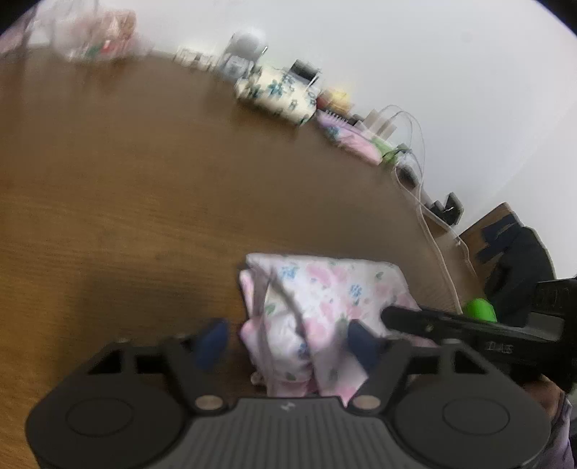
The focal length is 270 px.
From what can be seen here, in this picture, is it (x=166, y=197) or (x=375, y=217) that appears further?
(x=375, y=217)

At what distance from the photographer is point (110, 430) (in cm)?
4.1

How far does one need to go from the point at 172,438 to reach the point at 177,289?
0.407 feet

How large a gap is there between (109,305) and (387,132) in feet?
2.321

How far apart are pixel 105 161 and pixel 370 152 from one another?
1.627 ft

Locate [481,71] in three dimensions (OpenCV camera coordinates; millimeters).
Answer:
(613, -609, 519)

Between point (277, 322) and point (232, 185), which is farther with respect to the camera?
point (232, 185)

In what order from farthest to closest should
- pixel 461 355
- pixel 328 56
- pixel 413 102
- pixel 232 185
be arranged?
pixel 413 102
pixel 328 56
pixel 232 185
pixel 461 355

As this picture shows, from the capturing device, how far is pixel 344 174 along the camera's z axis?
408 millimetres

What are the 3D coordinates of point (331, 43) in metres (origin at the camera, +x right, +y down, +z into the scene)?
(0.101, -0.531, 0.481)

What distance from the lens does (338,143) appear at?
487 millimetres

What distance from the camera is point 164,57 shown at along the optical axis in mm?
413

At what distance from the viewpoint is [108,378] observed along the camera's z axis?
60 millimetres

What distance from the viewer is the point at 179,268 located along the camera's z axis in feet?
0.549

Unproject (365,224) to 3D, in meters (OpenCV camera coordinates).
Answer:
(0.098, -0.049, 0.336)

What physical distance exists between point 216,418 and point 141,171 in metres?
0.217

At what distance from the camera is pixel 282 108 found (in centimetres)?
39.5

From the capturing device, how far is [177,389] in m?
0.067

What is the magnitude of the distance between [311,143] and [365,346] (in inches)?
15.33

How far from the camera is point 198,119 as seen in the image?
0.295m

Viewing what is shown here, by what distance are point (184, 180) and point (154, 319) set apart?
0.134 metres

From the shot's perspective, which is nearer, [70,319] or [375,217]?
[70,319]

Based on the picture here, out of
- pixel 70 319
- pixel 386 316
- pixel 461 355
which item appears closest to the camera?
pixel 461 355
